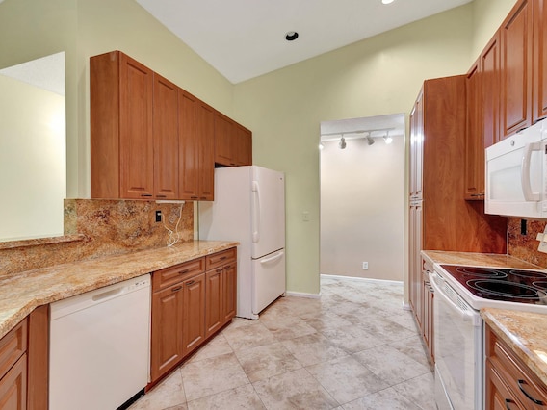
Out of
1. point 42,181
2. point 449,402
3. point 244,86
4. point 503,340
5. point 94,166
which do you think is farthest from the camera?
point 244,86

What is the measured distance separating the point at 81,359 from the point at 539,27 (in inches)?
116

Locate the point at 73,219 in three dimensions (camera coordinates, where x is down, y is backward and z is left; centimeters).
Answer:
(11, -198, 151)

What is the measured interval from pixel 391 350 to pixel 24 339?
264cm

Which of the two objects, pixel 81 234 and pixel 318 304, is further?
pixel 318 304

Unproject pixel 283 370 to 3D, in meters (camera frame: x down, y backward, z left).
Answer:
(1.36, -2.15, -0.08)

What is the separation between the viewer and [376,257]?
450 cm

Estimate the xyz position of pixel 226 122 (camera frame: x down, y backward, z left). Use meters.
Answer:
(-1.05, -3.33, 0.59)

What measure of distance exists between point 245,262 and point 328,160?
2.66 meters

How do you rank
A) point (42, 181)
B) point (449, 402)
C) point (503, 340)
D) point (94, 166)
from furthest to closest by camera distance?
1. point (42, 181)
2. point (94, 166)
3. point (449, 402)
4. point (503, 340)

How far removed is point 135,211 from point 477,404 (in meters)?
2.68

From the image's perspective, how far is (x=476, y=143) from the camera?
212cm

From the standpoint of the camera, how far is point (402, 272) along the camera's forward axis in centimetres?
440

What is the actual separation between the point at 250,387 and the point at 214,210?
1888 millimetres

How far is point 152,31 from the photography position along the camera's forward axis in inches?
103

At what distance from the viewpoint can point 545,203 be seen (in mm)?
1108

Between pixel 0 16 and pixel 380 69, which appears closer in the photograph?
pixel 0 16

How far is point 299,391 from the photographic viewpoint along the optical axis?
1.91 m

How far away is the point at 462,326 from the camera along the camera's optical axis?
4.10 ft

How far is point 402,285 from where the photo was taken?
4.26 metres

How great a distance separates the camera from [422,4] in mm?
2889

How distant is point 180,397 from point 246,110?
360 centimetres
